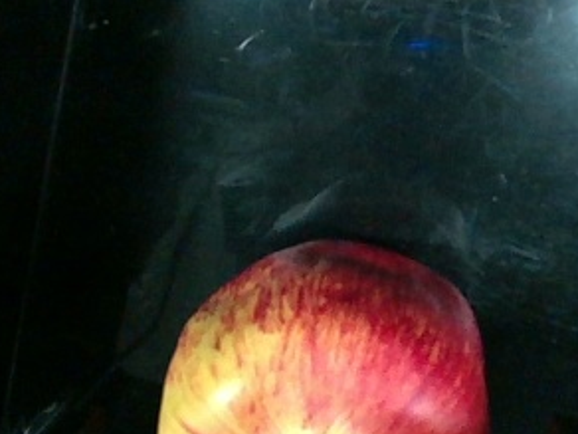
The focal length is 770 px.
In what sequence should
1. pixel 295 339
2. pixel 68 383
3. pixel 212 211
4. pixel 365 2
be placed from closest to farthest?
pixel 295 339 < pixel 365 2 < pixel 212 211 < pixel 68 383

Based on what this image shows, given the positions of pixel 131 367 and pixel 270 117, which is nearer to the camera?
pixel 270 117

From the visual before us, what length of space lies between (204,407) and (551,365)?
94mm

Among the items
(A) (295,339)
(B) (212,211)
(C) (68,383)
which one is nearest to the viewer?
(A) (295,339)

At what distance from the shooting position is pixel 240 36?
0.599ft

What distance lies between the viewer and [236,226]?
0.195 metres

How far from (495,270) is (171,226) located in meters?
0.082

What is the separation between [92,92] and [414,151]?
0.081 m

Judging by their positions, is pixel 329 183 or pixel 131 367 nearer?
pixel 329 183

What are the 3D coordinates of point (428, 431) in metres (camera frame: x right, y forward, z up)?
(0.024, 0.130, -0.036)

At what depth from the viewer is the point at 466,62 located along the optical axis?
173 mm

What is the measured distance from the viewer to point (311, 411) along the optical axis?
131 millimetres

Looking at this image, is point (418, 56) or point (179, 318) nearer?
point (418, 56)

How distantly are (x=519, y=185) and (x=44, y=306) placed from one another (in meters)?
0.127

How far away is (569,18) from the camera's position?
0.166 metres

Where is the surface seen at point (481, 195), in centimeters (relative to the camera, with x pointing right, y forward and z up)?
(4.6, 18.0, 0.5)

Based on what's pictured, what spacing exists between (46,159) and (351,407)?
11.1 cm

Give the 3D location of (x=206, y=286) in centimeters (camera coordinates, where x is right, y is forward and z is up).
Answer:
(-2.0, 20.0, -1.7)

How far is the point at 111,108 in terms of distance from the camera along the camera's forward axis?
194 millimetres

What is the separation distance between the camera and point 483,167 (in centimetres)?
17.8

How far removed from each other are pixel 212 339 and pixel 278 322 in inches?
0.54

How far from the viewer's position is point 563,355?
0.607 ft

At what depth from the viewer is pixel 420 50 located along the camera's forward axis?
17.4 centimetres
